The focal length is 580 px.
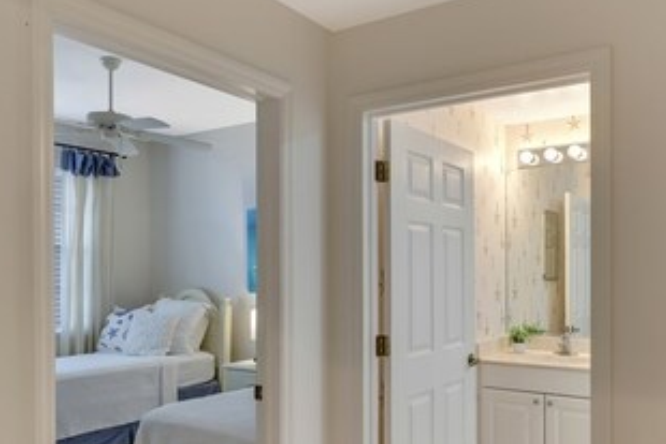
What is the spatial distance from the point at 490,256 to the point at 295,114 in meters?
2.05

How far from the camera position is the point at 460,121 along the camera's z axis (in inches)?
130

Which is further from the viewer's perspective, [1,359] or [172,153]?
[172,153]

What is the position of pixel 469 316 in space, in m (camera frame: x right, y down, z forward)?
(0.72, 0.50, 2.99)

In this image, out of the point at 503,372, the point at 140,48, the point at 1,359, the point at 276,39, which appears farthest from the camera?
the point at 503,372

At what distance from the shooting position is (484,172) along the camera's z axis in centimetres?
379

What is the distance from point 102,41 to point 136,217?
4574mm

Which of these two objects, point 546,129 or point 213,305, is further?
point 213,305

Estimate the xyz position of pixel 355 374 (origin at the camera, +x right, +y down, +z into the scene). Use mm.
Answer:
(96, 622, 2301)

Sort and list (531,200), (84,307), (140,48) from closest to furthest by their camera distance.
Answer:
(140,48) → (531,200) → (84,307)

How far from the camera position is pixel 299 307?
2.23m

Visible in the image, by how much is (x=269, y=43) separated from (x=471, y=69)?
744 millimetres

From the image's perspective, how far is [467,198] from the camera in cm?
308

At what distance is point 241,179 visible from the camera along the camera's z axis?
5444 millimetres

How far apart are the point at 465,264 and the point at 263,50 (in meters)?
1.49

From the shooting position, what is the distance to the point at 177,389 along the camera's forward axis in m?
4.77

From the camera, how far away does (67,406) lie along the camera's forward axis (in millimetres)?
4044

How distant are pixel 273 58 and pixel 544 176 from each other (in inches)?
92.0

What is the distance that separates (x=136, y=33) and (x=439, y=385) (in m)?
1.94

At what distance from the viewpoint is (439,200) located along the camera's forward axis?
111 inches

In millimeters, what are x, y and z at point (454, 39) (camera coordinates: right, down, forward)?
(456, -665, 2218)

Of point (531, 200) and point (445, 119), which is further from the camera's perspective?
point (531, 200)

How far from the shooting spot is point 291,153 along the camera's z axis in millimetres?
2256
